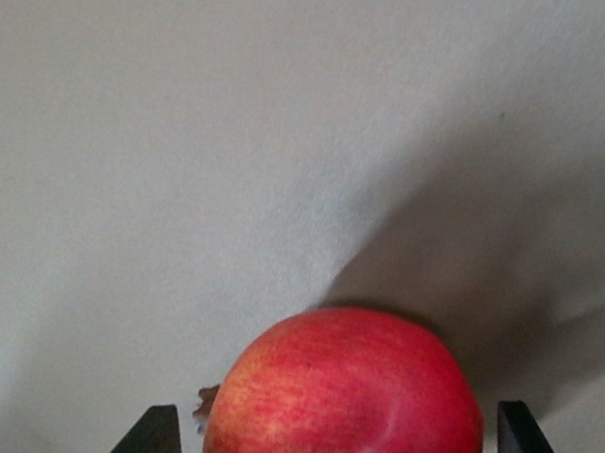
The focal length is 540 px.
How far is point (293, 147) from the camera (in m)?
0.174
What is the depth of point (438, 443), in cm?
13.2
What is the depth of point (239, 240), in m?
0.191
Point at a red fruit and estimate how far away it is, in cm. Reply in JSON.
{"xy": [346, 431], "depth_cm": 12.8}
